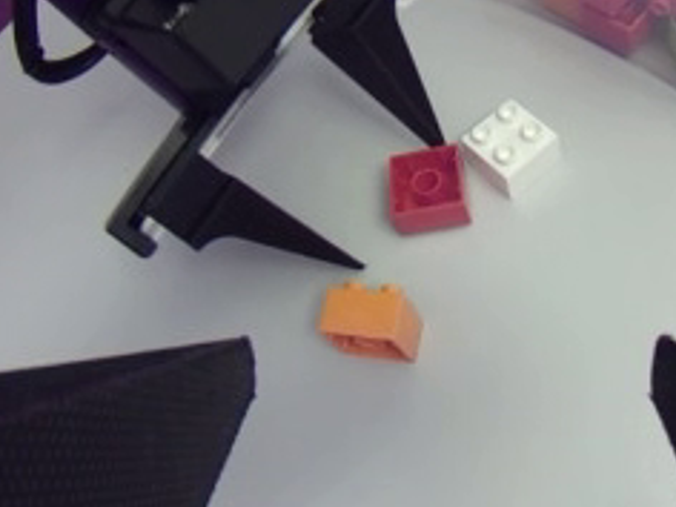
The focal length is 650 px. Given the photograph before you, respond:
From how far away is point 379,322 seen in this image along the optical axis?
24.8cm

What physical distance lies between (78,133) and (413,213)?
0.267 meters

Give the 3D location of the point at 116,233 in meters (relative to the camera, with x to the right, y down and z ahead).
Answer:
(-0.086, -0.006, 0.241)

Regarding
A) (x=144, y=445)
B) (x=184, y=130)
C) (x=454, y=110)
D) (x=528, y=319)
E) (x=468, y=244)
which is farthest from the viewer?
(x=454, y=110)

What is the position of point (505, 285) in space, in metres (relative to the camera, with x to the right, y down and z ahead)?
(0.070, 0.014, 0.269)

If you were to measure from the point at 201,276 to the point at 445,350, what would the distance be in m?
0.133

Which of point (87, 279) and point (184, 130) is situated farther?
point (87, 279)

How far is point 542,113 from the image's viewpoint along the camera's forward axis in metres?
0.300

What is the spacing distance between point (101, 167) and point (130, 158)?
0.024 metres

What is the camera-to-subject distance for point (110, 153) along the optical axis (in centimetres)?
40.1

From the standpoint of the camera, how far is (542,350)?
25.0 cm

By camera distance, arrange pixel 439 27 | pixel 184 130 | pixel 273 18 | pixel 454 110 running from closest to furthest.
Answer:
pixel 273 18 < pixel 184 130 < pixel 454 110 < pixel 439 27

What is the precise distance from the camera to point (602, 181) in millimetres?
273

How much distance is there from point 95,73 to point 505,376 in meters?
0.368

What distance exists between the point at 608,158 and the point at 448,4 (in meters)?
0.143

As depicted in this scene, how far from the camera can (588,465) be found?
224mm

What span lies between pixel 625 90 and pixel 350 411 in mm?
199

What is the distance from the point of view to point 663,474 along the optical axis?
0.212m

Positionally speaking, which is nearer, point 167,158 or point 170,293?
point 167,158

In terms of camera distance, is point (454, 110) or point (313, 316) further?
point (454, 110)

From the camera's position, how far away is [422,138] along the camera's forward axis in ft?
0.963

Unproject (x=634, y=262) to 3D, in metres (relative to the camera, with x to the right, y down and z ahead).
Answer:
(0.122, 0.005, 0.251)

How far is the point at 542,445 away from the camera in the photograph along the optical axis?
9.23 inches
